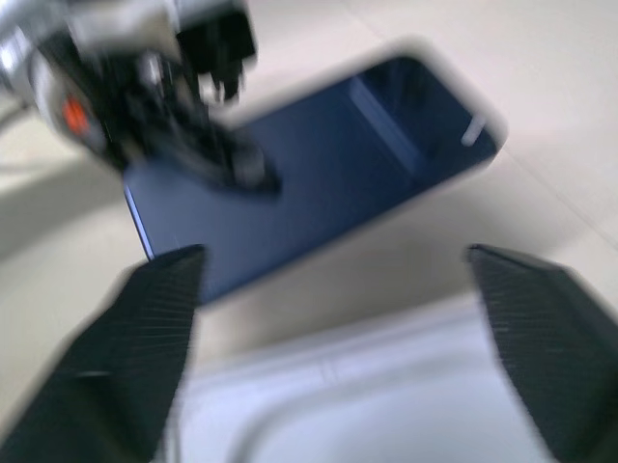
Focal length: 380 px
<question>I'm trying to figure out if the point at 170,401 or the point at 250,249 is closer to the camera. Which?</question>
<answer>the point at 170,401</answer>
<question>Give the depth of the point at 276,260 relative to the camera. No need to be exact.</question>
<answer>153 millimetres</answer>
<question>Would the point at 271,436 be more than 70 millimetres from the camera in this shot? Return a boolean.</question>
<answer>true</answer>
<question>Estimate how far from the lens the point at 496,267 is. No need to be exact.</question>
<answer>87 millimetres</answer>
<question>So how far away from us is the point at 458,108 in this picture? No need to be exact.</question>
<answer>182 millimetres</answer>
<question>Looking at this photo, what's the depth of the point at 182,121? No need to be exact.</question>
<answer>166 millimetres</answer>
